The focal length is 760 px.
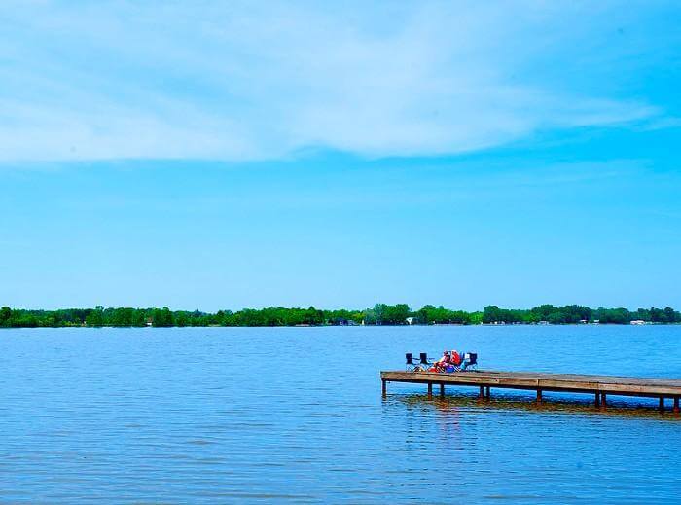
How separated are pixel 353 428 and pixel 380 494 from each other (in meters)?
11.4

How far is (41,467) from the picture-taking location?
23859mm

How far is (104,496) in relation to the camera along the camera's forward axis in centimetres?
2023

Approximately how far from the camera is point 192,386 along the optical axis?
5125 centimetres

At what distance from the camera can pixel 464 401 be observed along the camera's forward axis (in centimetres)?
4166

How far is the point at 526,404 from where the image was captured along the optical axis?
4028 cm

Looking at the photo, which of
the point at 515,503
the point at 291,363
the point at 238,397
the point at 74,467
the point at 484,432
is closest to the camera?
the point at 515,503

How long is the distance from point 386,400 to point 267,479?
20907mm

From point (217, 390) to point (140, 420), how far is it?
45.9 ft

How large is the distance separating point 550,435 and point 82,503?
18.1 metres

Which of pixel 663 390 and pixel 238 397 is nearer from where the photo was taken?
pixel 663 390

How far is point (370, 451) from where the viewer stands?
1037 inches

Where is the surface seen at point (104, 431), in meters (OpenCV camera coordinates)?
(-9.65, 7.32, 30.97)

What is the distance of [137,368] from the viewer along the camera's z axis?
7131 cm

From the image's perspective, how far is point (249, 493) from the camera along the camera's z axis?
20.5 metres

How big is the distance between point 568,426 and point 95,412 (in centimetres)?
2246

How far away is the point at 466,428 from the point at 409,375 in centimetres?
1064

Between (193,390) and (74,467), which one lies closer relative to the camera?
(74,467)

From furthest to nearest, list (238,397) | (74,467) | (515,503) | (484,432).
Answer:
(238,397)
(484,432)
(74,467)
(515,503)

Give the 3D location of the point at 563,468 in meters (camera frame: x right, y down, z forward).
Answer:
(6.93, 6.71, 23.50)

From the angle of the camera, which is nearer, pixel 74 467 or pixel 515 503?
pixel 515 503

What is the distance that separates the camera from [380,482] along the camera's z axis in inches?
858

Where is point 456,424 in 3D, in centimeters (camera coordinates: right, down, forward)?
(505, 748, 3288)
